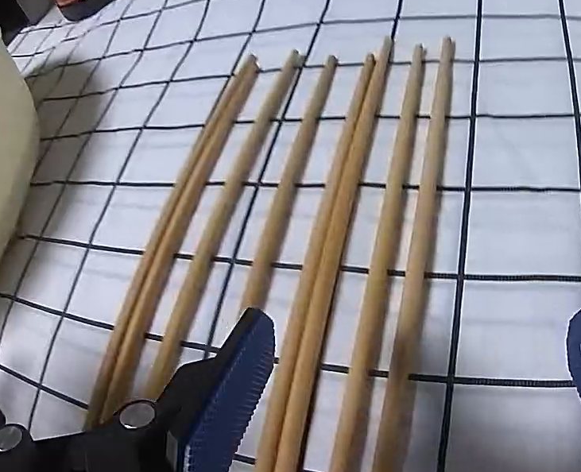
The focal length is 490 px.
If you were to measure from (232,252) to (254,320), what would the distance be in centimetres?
9.7

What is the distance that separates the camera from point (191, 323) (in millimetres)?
200

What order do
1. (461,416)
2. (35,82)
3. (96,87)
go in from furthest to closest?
(35,82) → (96,87) → (461,416)

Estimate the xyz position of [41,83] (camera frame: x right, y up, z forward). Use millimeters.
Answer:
(-229, 125, 379)

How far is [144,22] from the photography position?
34.7 cm

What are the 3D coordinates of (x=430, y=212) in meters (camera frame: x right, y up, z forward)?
(0.054, 0.009, 0.184)

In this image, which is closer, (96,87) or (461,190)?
(461,190)

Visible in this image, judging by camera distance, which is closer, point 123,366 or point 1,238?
point 123,366

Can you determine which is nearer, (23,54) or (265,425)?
(265,425)

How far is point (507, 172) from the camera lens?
0.181m

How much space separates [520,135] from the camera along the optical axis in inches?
7.36

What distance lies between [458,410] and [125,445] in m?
0.110

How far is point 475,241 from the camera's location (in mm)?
173

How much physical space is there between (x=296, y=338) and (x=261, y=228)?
55 mm

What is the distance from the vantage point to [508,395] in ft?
0.464

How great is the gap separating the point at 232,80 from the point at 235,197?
85mm

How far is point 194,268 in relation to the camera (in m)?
0.210

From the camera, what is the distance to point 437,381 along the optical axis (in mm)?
153

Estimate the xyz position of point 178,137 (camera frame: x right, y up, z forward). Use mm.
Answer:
(-64, 53, 265)

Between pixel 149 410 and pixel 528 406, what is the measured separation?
0.117 meters

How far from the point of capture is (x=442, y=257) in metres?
0.175

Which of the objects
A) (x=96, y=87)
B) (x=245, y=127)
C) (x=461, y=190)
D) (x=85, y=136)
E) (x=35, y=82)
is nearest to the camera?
(x=461, y=190)

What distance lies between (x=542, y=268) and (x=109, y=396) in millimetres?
185
